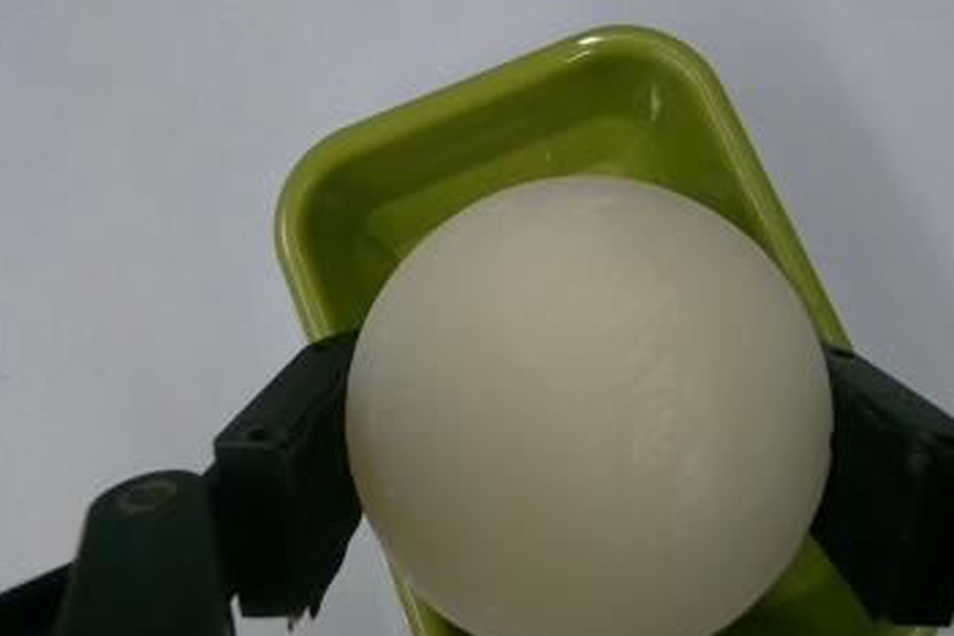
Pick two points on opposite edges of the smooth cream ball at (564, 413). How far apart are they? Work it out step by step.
True span ~ 6.3 cm
Opposite edges: (349, 413), (830, 413)
Span in pixels = 830 - 349 = 481 px
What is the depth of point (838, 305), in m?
0.14
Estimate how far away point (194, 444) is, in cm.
14.5
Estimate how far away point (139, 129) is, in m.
0.16
